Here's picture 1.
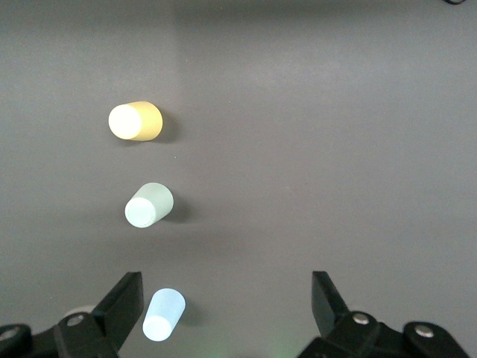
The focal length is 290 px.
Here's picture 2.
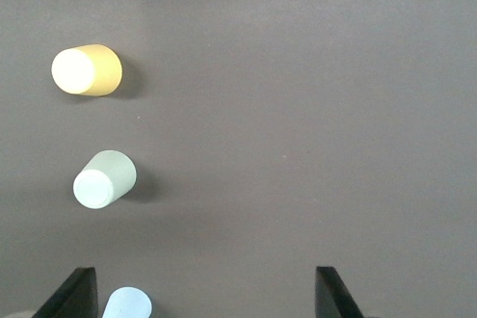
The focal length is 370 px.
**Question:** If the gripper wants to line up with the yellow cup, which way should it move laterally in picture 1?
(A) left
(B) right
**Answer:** (A)

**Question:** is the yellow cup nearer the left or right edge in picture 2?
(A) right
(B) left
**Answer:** (B)

